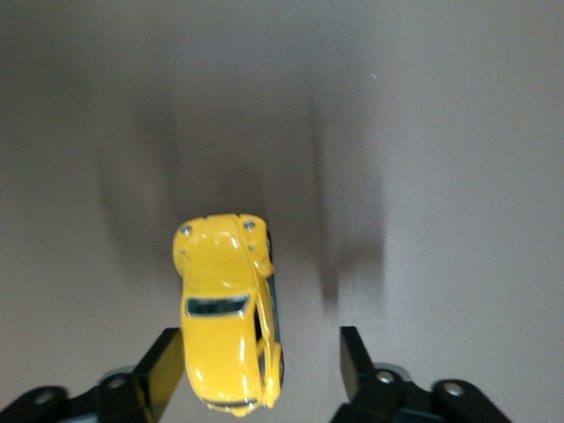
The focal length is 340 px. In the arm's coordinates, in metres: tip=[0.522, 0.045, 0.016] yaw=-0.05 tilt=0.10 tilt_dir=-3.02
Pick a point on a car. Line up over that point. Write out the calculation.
Car: at (228, 308)
Spot straight below the gripper: (261, 337)
Offset right in the image ≈ -0.011 m
Offset up in the image ≈ 0.022 m
Image right, in the arm's axes = (cos(yaw), sin(yaw)) = (cos(-0.05), sin(-0.05)) = (0.999, -0.050)
Image up, in the arm's axes = (-sin(yaw), cos(yaw)) = (0.050, 0.999)
Move = offset right * image right + offset up * image up = -0.011 * (0.999, -0.050) + 0.022 * (0.050, 0.999) = (-0.010, 0.023) m
Goal = tip + move = (0.522, 0.045) + (-0.010, 0.023) = (0.512, 0.068) m
Distance to move = sqrt((-0.010)^2 + 0.023^2) = 0.025 m
Lined up before the move (within 0.02 m)? 0.025 >= 0.02, so no
